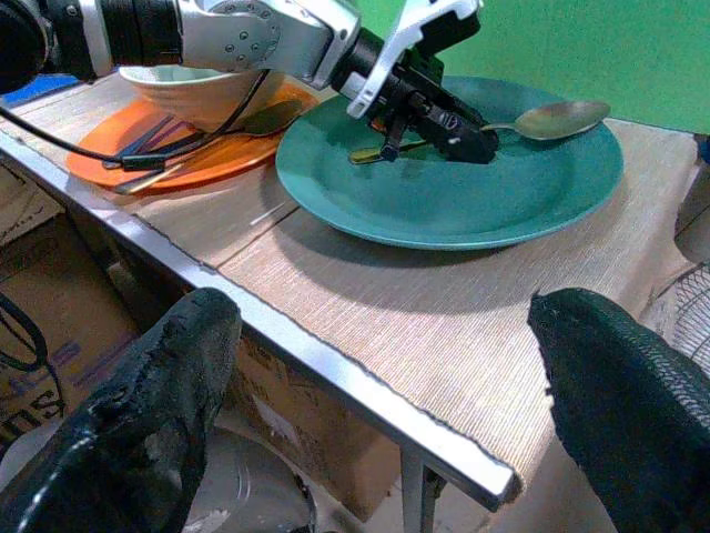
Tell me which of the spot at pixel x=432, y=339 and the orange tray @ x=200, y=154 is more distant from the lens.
The orange tray @ x=200, y=154.
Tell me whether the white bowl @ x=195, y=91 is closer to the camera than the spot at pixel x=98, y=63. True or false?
False.
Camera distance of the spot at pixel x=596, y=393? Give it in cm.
7.7 cm.
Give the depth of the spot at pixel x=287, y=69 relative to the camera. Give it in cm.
31.0 cm.
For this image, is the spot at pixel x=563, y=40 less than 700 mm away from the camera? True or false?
True.
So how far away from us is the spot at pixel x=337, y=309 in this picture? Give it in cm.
25.5 cm.
